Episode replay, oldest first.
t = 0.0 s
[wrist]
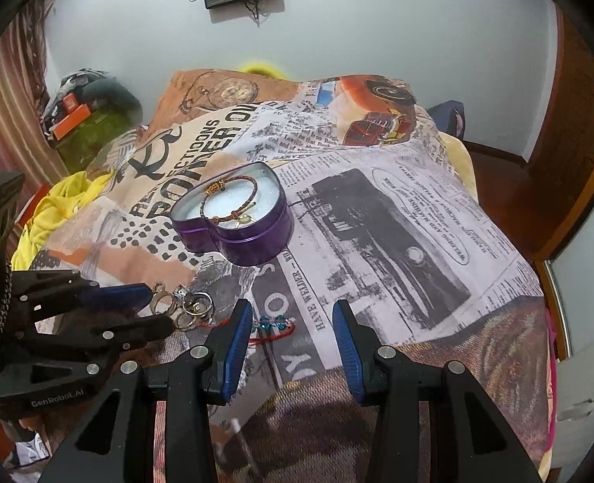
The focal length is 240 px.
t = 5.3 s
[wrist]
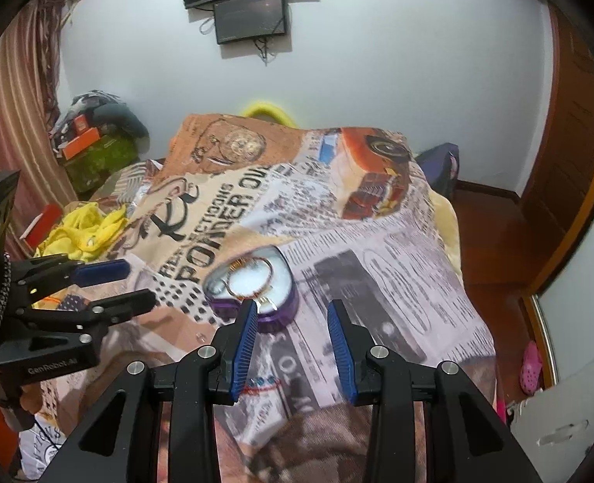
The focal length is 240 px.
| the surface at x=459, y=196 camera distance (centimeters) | 147.0 |
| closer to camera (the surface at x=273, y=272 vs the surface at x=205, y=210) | surface at x=273, y=272 |
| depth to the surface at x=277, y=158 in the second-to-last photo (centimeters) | 27.9 |
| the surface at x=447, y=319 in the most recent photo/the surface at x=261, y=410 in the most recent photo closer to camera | surface at x=261, y=410 in the most recent photo |
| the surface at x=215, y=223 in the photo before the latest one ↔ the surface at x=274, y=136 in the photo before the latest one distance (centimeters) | 18.1 |
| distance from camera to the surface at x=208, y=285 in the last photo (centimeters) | 24.8 |
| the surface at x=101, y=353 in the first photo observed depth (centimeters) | 8.1 |
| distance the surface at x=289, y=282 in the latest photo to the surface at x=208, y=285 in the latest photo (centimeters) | 9.1 |
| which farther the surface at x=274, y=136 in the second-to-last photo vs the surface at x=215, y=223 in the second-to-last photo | surface at x=274, y=136 in the second-to-last photo |
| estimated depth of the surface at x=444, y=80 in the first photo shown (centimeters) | 100.4 |
